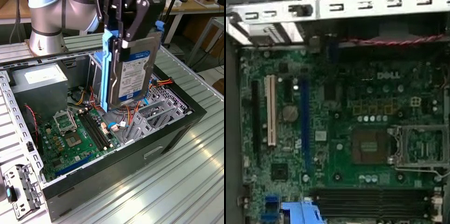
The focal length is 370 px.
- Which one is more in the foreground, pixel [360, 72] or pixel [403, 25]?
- It's pixel [403, 25].
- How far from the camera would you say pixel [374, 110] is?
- The depth is 44.7 centimetres.
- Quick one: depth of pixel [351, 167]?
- Pixel [351, 167] sits about 45.0 centimetres away.
